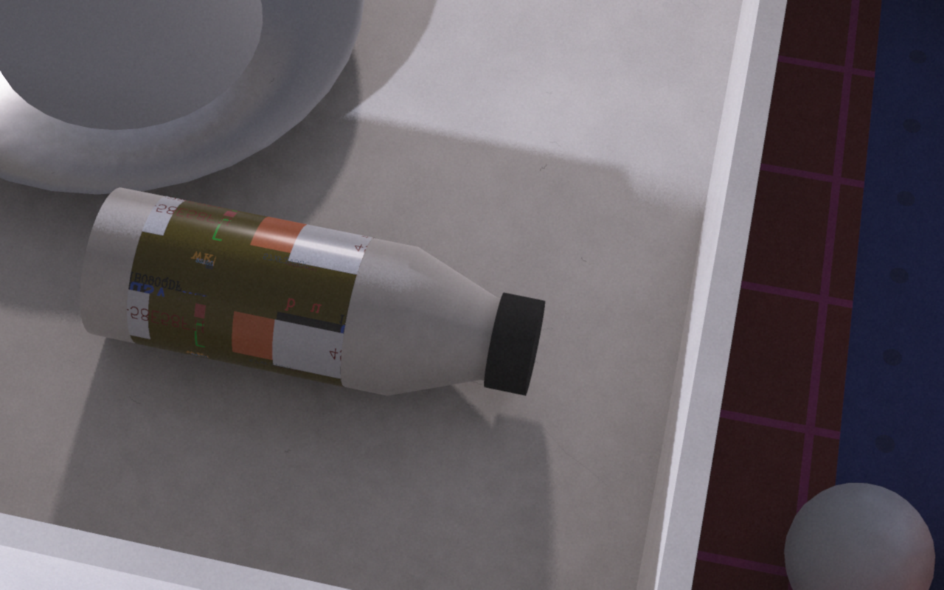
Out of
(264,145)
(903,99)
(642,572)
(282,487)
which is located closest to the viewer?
(642,572)

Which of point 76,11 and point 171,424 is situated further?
point 76,11

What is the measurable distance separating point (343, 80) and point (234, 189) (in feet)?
0.20

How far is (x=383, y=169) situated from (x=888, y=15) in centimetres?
20.0

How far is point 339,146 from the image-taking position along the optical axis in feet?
1.95

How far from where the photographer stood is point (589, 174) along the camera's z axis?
0.59 meters

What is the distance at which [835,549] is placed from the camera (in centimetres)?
48.0

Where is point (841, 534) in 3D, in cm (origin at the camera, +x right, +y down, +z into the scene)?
(10.4, 6.7, 48.0)

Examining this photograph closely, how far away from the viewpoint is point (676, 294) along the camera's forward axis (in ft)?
1.86

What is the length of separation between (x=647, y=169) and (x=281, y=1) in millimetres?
146

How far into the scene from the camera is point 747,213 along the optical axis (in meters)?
0.44

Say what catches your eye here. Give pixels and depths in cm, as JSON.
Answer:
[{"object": "bottle", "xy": [298, 299], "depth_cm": 50.9}]

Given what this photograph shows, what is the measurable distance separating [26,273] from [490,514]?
0.17 metres

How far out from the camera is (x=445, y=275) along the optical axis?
1.704ft

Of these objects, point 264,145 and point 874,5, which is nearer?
point 264,145

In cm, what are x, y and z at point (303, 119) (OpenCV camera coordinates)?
(-5.9, -6.1, 59.9)

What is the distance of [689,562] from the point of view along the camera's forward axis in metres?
0.39

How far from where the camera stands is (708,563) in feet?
1.70
